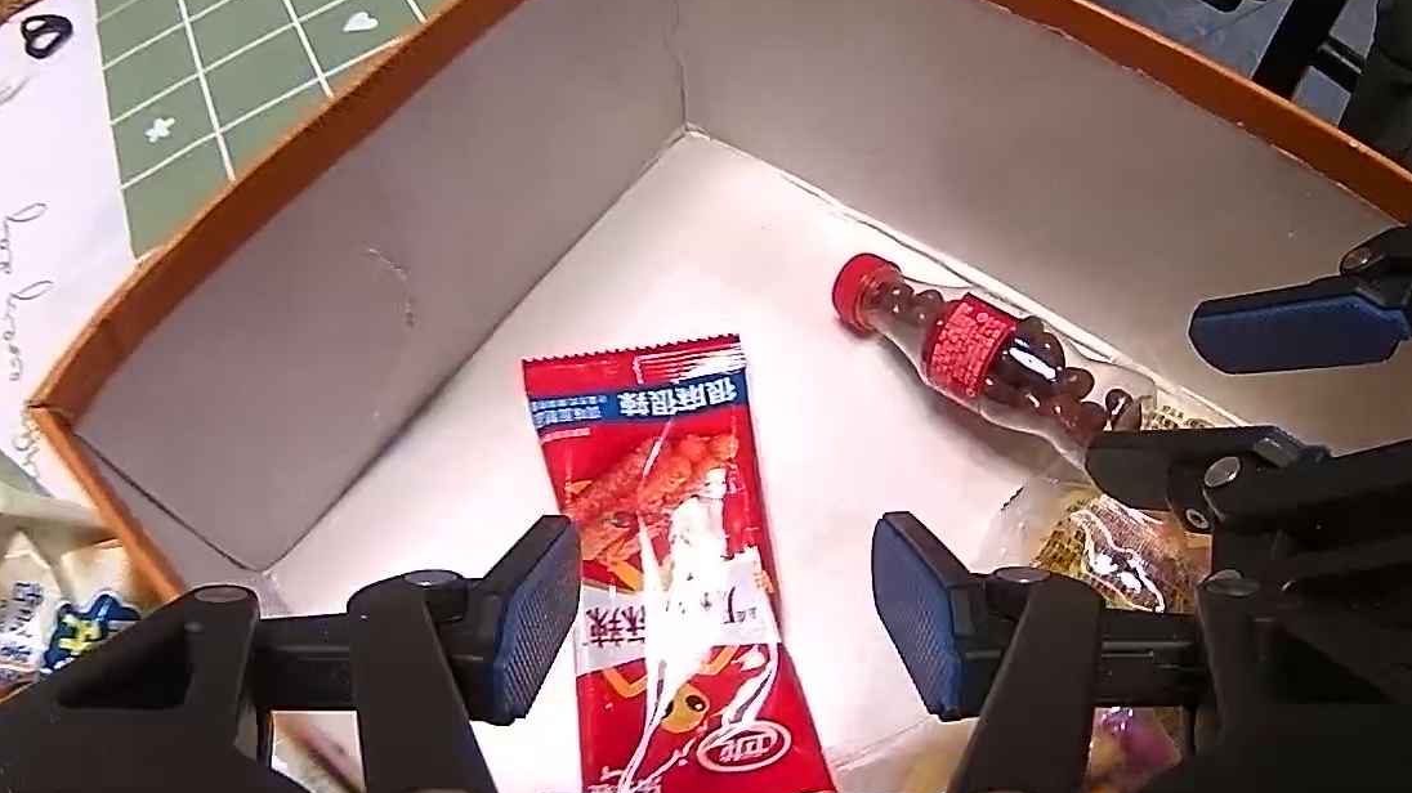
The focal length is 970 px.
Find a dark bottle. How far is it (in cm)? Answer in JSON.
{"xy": [1017, 373], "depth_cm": 23.6}
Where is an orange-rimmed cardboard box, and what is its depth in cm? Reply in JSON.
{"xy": [723, 84], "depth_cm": 30.0}
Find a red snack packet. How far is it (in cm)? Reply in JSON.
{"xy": [688, 688], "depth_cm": 22.1}
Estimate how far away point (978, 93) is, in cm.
23.9
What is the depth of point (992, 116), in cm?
24.1
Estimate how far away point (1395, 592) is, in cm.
9.6
